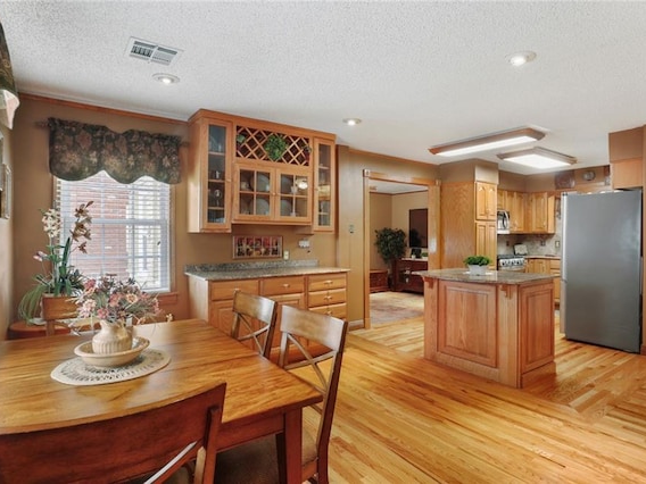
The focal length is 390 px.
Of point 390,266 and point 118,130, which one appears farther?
point 390,266

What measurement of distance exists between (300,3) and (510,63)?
1.56m

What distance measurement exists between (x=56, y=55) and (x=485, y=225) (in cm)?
566

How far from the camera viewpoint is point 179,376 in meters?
1.42

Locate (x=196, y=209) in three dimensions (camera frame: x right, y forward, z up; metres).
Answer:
(-1.24, 3.80, 0.32)

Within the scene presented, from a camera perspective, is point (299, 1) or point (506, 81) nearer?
point (299, 1)

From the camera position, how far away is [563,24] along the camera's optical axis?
2.20 meters

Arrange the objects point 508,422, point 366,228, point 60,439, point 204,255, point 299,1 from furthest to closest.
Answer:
point 366,228
point 204,255
point 508,422
point 299,1
point 60,439

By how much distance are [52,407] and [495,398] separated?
9.72 ft

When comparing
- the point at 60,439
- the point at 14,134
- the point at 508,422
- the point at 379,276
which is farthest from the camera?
the point at 379,276

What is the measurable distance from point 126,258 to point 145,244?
0.21 metres

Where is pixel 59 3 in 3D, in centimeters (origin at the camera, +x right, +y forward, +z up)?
(-137, 202, 124)

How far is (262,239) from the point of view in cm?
450

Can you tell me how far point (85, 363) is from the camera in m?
1.48

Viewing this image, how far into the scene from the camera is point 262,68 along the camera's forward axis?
280 cm

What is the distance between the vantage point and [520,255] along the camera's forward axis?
24.0 feet

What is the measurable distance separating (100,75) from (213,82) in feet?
2.68

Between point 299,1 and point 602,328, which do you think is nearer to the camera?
point 299,1

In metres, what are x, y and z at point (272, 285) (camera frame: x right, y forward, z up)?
(-0.50, 3.85, -0.43)

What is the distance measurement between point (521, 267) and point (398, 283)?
273cm

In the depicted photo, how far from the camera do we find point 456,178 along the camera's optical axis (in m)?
6.20

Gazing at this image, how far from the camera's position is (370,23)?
2193 mm

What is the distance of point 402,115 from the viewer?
3859 mm
